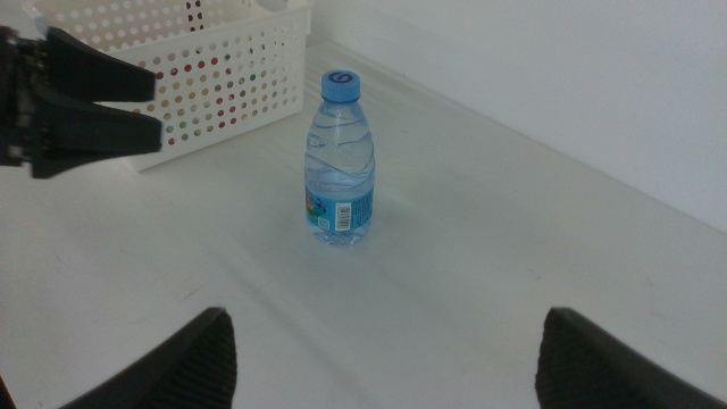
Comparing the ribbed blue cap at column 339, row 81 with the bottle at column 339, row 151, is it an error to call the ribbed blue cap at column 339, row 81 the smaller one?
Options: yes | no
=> no
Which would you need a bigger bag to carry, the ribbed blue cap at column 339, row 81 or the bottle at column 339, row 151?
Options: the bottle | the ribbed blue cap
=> the bottle
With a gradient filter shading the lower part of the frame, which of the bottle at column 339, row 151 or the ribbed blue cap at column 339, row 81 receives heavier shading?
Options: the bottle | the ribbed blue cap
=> the bottle
